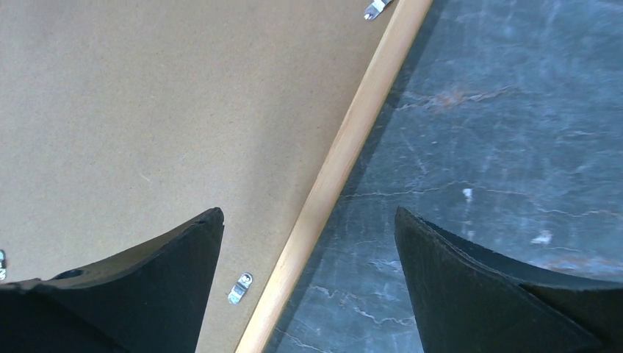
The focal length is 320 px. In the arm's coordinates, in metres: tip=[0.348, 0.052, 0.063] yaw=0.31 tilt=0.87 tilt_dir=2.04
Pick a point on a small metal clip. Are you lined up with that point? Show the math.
Small metal clip: at (245, 279)
Where the gripper would land, going straight down: (319, 205)
Gap right in the picture ≈ -0.051 m
Gap up in the picture ≈ -0.051 m
Picture right, in the arm's axes = (cos(yaw), sin(yaw)) = (cos(0.31), sin(0.31)) = (0.952, 0.305)
Picture up, in the arm's axes = (-sin(yaw), cos(yaw)) = (-0.305, 0.952)
Move = gap right · picture right + gap up · picture up = -0.051 · (0.952, 0.305) + (-0.051) · (-0.305, 0.952) = (-0.033, -0.064) m
New position = tip + move = (0.348, 0.052) + (-0.033, -0.064) = (0.315, -0.012) m
Distance to move = √((-0.033)² + (-0.064)²) = 0.072 m
Lined up (within 0.02 m)? 0.072 ≥ 0.02, so no
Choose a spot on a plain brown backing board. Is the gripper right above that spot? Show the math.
Plain brown backing board: at (175, 101)
Where the gripper would land, going straight down: (319, 205)
Gap right in the picture ≈ -0.096 m
Gap up in the picture ≈ 0.065 m
Picture right, in the arm's axes = (cos(yaw), sin(yaw)) = (cos(0.31), sin(0.31)) = (0.952, 0.305)
Picture up, in the arm's axes = (-sin(yaw), cos(yaw)) = (-0.305, 0.952)
Move = gap right · picture right + gap up · picture up = -0.096 · (0.952, 0.305) + 0.065 · (-0.305, 0.952) = (-0.111, 0.033) m
New position = tip + move = (0.348, 0.052) + (-0.111, 0.033) = (0.237, 0.085) m
Distance to move = √((-0.111)² + 0.033²) = 0.116 m
Lined up (within 0.02 m)? 0.116 ≥ 0.02, so no
